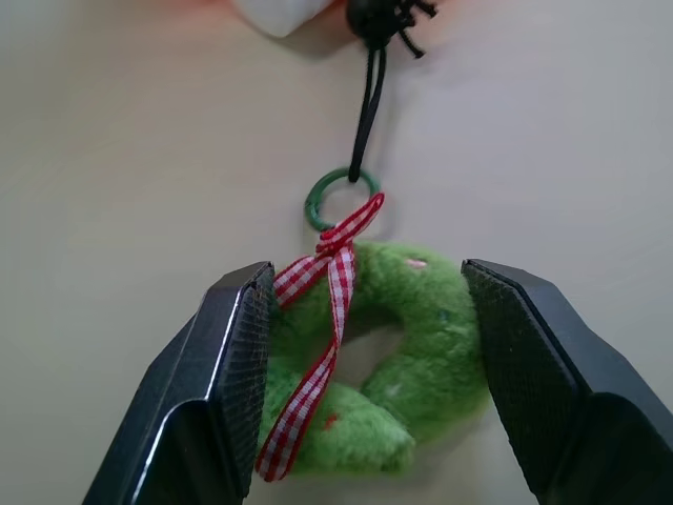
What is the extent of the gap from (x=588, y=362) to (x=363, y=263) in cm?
5.2

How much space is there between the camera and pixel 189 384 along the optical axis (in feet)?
0.20

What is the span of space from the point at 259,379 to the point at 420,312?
0.04 metres

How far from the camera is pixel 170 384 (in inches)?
2.41

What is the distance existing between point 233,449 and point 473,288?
2.37 inches

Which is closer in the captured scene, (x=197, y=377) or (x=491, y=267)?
(x=197, y=377)

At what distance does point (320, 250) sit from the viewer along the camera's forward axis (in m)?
0.10

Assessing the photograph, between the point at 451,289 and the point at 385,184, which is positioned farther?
the point at 385,184

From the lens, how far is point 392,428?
0.09 m

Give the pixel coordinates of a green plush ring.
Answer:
[421, 347]

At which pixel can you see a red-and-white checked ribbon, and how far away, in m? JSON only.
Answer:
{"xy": [302, 404], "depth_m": 0.086}

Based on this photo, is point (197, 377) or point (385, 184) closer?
point (197, 377)

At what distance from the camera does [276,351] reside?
3.96 inches

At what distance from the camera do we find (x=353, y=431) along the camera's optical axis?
3.37 inches

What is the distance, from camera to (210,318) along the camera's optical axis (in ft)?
0.23

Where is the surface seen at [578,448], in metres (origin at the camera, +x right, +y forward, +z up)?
(0.037, 0.061, -0.029)

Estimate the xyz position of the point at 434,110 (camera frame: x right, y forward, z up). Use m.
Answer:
(0.035, 0.142, 0.048)

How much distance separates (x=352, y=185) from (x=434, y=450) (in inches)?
3.00

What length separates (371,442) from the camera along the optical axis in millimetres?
84
